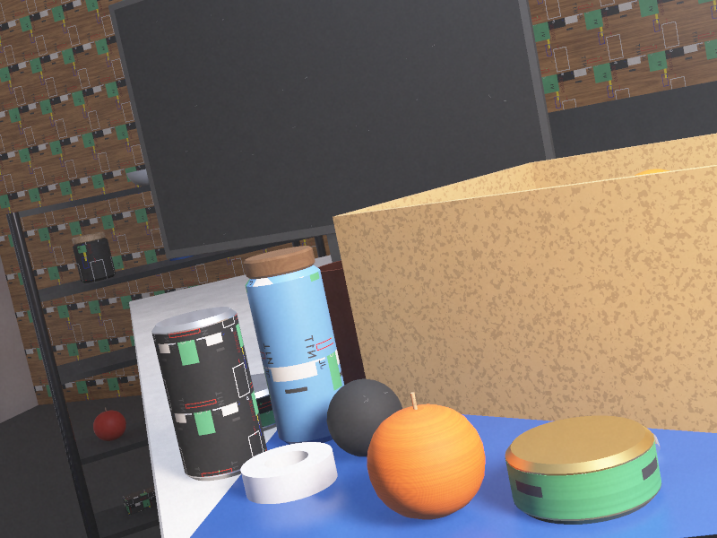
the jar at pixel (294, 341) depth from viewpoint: 73.5 cm
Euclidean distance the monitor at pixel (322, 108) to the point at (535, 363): 60.9 cm
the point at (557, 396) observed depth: 68.4 cm
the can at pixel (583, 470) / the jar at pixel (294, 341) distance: 29.0 cm
